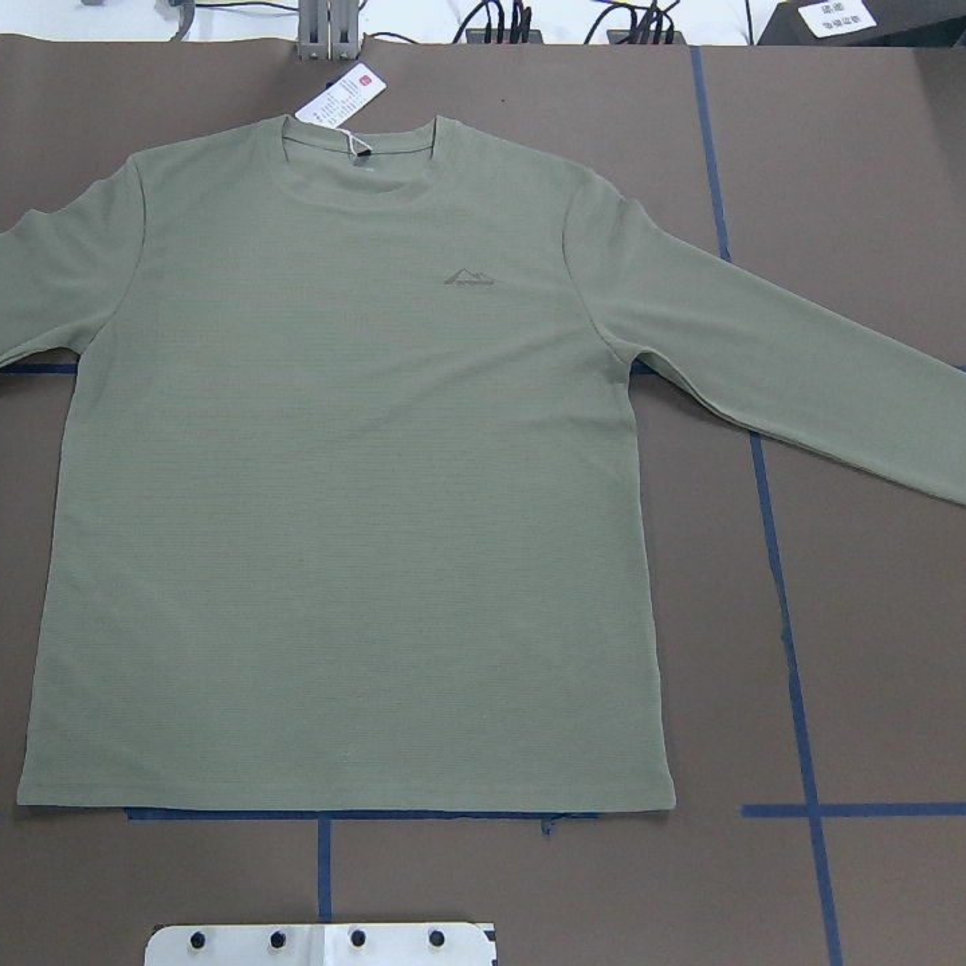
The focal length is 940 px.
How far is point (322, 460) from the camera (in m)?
0.86
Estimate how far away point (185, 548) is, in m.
0.83
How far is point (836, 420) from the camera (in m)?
0.88
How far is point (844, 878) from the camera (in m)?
0.74
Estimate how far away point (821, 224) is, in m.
0.97
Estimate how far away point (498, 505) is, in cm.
85.0
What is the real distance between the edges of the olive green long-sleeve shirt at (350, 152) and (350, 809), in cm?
64.8
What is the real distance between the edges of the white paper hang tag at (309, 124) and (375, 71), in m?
0.10
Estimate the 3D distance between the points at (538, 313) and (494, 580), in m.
0.28
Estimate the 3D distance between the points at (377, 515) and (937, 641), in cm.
49.9
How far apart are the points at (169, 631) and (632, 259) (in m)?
0.58
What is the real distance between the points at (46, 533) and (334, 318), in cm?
33.6
